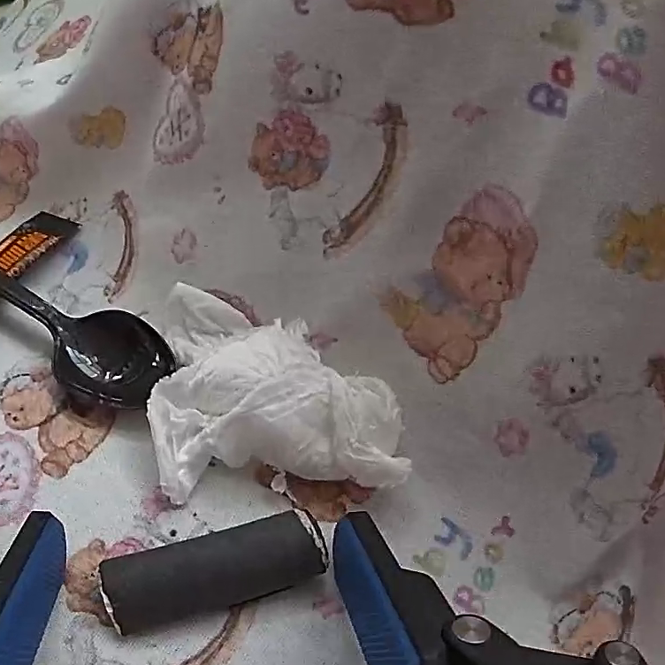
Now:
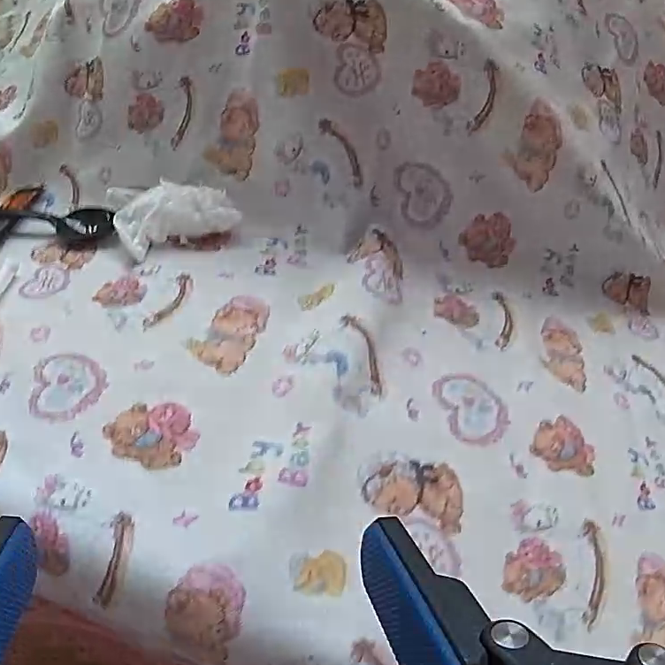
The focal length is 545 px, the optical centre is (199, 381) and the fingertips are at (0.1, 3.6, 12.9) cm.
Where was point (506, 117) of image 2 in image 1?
out of view
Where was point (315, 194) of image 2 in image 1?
[566, 480]
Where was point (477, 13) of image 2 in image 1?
out of view
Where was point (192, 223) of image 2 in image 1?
[307, 458]
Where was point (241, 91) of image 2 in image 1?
[513, 199]
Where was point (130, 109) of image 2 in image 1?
[260, 131]
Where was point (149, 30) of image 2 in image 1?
out of view
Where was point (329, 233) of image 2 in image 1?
[549, 560]
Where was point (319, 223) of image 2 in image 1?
[543, 532]
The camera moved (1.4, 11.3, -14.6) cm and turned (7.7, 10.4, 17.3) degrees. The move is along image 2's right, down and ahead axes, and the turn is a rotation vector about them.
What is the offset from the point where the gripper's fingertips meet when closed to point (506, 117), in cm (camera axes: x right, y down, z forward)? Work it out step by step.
In image 1: out of view, so can't triangulate
Depth ~ 21.4 cm
Right of the camera ~ 15.1 cm
Down from the camera ~ -13.0 cm
From the fingertips = (right, down, depth) - fingertips = (15.1, -13.0, 21.4) - (0.1, 3.6, 12.9) = (15.0, -16.6, 8.5) cm
Between the fingers? no
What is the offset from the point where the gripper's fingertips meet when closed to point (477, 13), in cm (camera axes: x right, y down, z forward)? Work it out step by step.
In image 1: out of view, so can't triangulate
Depth ~ 19.9 cm
Right of the camera ~ 13.8 cm
Down from the camera ~ -18.4 cm
From the fingertips = (right, down, depth) - fingertips = (13.8, -18.4, 19.9) - (0.1, 3.6, 12.9) = (13.7, -22.0, 7.0) cm
Between the fingers? no
